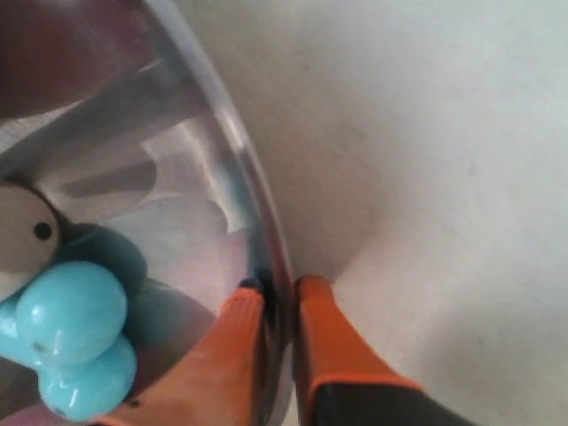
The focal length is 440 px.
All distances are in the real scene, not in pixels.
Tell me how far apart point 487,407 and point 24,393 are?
0.158 m

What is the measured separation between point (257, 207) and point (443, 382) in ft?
0.248

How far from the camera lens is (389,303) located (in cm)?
13.1

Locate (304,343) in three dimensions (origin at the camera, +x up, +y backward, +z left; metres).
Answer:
(-0.029, -0.086, -0.004)

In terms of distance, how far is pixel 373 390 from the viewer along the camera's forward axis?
2.62 inches

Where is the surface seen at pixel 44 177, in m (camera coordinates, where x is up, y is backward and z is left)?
(0.005, -0.135, 0.073)

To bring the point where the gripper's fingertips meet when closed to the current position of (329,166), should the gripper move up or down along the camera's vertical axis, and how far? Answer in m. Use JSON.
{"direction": "up", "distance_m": 0.040}

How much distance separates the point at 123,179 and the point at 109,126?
0.052 ft

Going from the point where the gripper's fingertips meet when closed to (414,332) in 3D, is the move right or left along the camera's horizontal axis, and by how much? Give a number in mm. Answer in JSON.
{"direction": "right", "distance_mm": 40}

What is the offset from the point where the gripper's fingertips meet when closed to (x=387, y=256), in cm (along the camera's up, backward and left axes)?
(1.4, -0.7, -3.1)

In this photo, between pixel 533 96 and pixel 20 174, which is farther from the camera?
pixel 20 174

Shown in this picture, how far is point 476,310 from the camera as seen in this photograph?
121mm

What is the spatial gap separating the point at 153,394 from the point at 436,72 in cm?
9.4

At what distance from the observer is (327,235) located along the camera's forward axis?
132 mm

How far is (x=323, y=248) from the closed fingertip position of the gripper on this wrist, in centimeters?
2.5

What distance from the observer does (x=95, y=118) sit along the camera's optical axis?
12.6 cm

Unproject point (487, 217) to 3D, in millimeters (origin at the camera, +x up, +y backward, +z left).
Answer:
(-6, -114, -53)

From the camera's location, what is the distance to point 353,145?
0.400 feet

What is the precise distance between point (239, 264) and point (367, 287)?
3.9cm

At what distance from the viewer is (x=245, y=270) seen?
5.06 inches

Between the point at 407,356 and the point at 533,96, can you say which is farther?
the point at 407,356

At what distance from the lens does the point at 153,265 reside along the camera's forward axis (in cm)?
13.7

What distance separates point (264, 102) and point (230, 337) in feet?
0.231

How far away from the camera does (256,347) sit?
0.271 feet
